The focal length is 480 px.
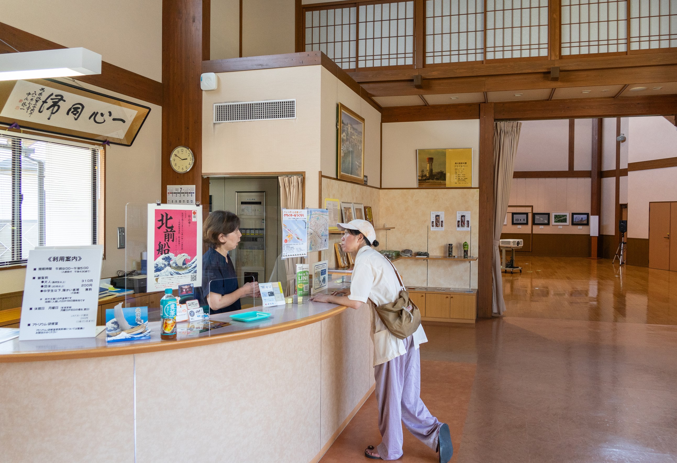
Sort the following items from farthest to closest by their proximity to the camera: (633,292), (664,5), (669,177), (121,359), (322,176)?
(669,177)
(633,292)
(664,5)
(322,176)
(121,359)

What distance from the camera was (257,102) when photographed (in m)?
5.35

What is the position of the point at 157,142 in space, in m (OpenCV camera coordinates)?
(-2.13, -1.05, 5.66)

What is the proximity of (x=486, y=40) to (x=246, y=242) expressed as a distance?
16.6 ft

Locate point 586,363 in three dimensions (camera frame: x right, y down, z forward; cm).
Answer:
(276, 147, 536)

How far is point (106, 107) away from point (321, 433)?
3771mm

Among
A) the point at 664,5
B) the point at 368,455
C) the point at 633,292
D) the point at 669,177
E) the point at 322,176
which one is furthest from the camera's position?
the point at 669,177

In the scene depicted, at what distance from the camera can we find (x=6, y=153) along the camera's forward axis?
13.4 ft

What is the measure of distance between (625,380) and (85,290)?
4.93m

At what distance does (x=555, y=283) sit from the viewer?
1148 cm

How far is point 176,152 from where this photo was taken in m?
5.64

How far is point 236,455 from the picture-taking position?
2.52 meters

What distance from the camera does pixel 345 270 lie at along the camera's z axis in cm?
468

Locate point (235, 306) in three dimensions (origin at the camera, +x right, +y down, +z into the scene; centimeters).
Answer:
(-70, 51, 329)

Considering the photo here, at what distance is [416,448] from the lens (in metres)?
3.43

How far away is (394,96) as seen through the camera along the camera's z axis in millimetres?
7152

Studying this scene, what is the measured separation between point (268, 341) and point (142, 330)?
680 mm

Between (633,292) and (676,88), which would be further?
(633,292)

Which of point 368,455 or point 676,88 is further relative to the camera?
point 676,88

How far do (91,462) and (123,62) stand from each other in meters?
4.31

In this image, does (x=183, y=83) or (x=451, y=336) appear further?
(x=451, y=336)

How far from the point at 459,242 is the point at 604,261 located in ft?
38.1

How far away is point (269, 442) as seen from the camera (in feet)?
8.87
